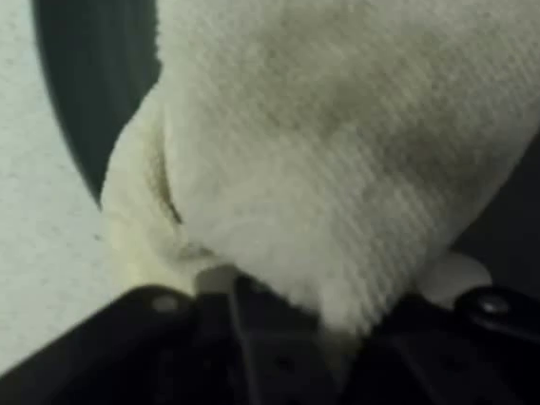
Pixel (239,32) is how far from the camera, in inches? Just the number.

5.3

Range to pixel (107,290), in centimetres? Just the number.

28.2

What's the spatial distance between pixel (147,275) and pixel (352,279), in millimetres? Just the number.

50

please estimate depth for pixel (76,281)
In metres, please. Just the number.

0.283

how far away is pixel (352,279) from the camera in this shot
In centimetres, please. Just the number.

12.3

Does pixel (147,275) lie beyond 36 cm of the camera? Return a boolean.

False

